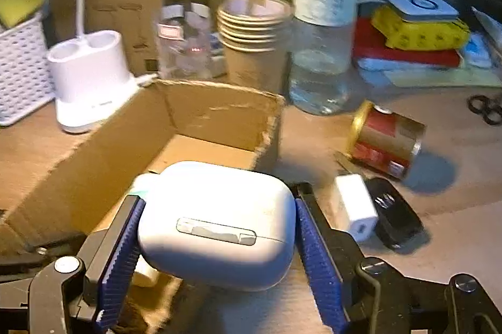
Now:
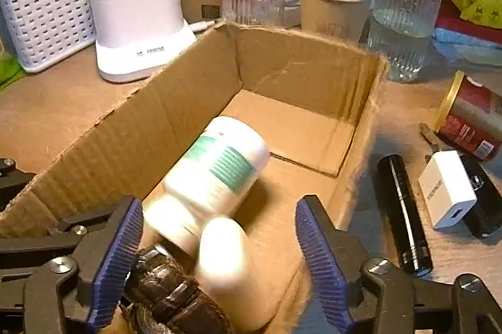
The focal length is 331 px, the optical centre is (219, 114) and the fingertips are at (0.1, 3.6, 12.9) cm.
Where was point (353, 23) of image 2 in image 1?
[269, 68]
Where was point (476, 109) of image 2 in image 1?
[381, 134]
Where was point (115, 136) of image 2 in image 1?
[66, 180]
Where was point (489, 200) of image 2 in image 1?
[398, 214]
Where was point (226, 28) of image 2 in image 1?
[155, 85]
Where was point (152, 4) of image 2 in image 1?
[101, 63]
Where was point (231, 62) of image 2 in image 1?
[163, 113]
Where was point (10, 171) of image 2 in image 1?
out of view
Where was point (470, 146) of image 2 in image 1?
[383, 168]
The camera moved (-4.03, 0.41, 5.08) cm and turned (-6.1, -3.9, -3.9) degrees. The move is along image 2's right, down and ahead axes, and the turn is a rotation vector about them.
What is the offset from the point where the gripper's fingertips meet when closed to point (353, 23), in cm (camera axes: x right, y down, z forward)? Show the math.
Match in image 1: (269, 68)
Lens distortion: too large to triangulate
Depth by eye ≈ 26.2 cm
Right of the camera ≈ 11.6 cm
Down from the camera ≈ -7.9 cm
Offset = (right, down, depth) - fingertips = (11.6, -7.9, 26.2) - (0.1, 3.6, 12.9) = (11.5, -11.5, 13.3) cm
Between the fingers? no
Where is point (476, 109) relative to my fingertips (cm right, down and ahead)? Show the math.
Match in image 1: (381, 134)
Lens distortion: too large to triangulate
Depth by eye ≈ 19.2 cm
Right of the camera ≈ 19.2 cm
Down from the camera ≈ -0.3 cm
Offset = (right, down, depth) - fingertips = (19.2, -0.3, 19.2) - (0.1, 3.6, 12.9) = (19.1, -3.9, 6.3) cm
Between the fingers? no
